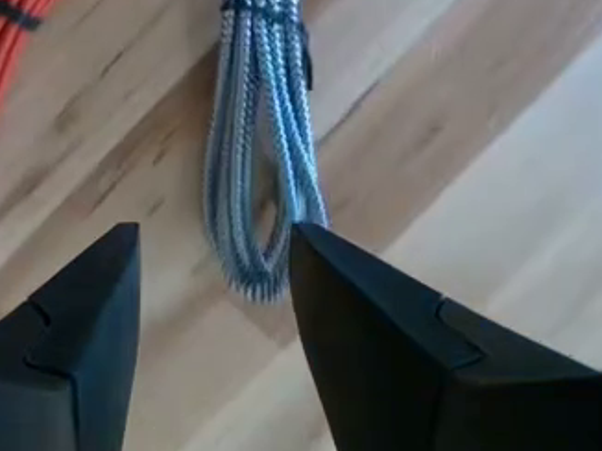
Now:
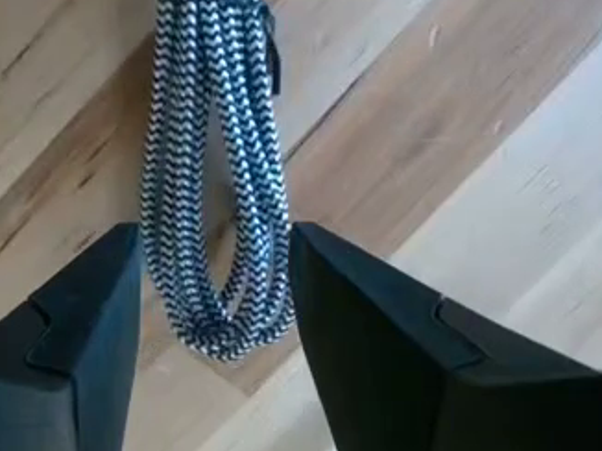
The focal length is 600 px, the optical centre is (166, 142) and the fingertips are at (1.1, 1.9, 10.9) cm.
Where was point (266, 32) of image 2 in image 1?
[302, 44]
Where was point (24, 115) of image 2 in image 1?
[116, 105]
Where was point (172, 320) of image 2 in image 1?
[225, 270]
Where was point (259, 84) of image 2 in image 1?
[297, 83]
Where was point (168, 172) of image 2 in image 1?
[225, 151]
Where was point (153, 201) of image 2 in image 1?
[212, 173]
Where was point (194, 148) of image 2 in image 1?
[246, 132]
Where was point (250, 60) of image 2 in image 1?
[290, 64]
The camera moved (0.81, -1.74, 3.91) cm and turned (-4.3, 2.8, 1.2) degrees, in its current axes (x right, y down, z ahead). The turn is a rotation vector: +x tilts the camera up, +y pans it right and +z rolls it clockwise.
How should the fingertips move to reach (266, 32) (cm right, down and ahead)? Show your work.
In image 1: (302, 44)
Lens distortion: small
With the camera's turn undone = (302, 44) rotated by (4.3, -2.8, -1.2) degrees = (271, -4)
Parallax in y = -4 - 32 = -36 px
Pixels from centre = -4 - 142 = -146 px
Depth = (focal length * move down - pixels from centre * move ahead) / parallax = (600 * (-1.74) - (-146) * 3.91) / (-36) = (-1044 - (-570.86)) / (-36) = -473.14 / (-36) = 13.1 cm
Right of the camera = (x - centre x) * depth / focal length = (266 - 166) * 13.1 / 600 = 2.2 cm
Down from the camera = (y - centre y) * depth / focal length = (32 - 142) * 13.1 / 600 = -2.4 cm
From the fingertips = (right, down, depth) - fingertips = (2.2, -2.4, 13.1) - (1.1, 1.9, 10.9) = (1.1, -4.3, 2.2) cm
Is that point where the fingertips would close? no
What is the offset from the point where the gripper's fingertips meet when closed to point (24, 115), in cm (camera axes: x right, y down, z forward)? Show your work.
In image 1: (116, 105)
Lens distortion: small
With the camera's turn undone = (116, 105) rotated by (4.3, -2.8, -1.2) degrees = (85, 61)
Parallax in x = 85 - 24 = 61 px
Pixels from centre = 85 - 166 = -81 px
Depth = (focal length * move right - pixels from centre * move ahead) / parallax = (600 * 0.81 - (-81) * 3.91) / 61 = (486 - (-316.71)) / 61 = 802.71 / 61 = 13.2 cm
Right of the camera = (x - centre x) * depth / focal length = (24 - 166) * 13.2 / 600 = -3.1 cm
Down from the camera = (y - centre y) * depth / focal length = (115 - 142) * 13.2 / 600 = -0.6 cm
From the fingertips = (right, down, depth) - fingertips = (-3.1, -0.6, 13.2) - (1.1, 1.9, 10.9) = (-4.2, -2.5, 2.3) cm
Is that point where the fingertips would close? no
